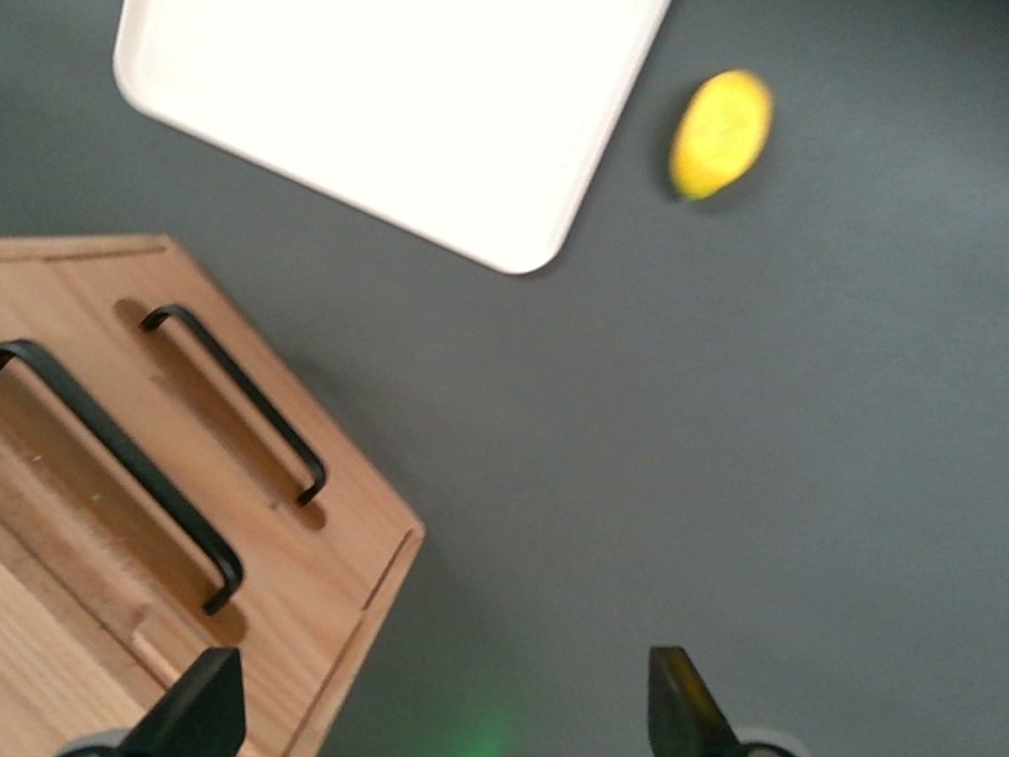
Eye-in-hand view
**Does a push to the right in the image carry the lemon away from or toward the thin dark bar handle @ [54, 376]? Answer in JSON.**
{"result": "away from"}

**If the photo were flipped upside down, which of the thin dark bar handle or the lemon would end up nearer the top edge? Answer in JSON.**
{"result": "the thin dark bar handle"}

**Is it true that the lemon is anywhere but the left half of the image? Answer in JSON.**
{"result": "yes"}

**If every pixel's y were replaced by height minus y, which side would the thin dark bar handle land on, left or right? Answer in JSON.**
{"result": "left"}

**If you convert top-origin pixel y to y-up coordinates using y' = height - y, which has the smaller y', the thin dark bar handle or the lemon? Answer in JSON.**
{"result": "the thin dark bar handle"}

